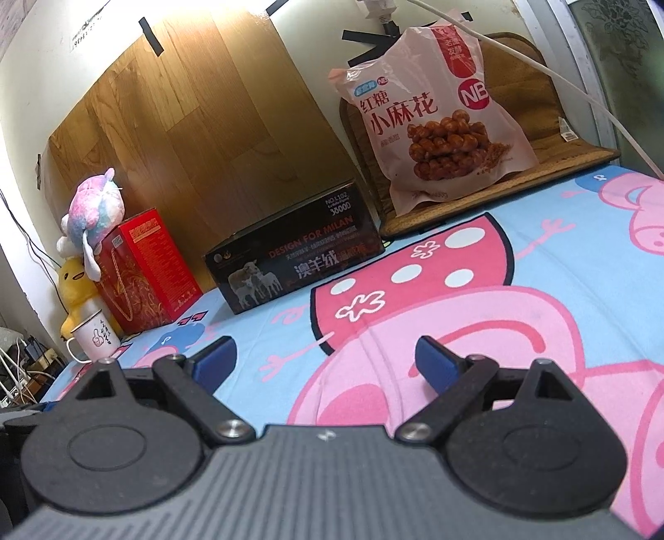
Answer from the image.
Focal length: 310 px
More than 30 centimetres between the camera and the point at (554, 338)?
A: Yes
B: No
B
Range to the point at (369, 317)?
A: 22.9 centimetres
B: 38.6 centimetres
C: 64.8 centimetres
A
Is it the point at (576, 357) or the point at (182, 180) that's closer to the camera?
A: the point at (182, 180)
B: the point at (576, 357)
B
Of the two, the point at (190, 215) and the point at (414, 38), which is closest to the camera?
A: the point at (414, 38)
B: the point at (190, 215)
A
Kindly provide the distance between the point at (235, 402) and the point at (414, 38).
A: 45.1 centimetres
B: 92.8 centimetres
A
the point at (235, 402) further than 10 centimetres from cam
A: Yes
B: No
A
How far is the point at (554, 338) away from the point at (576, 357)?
1.8 centimetres
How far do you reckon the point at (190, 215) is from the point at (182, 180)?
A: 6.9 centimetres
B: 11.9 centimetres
A
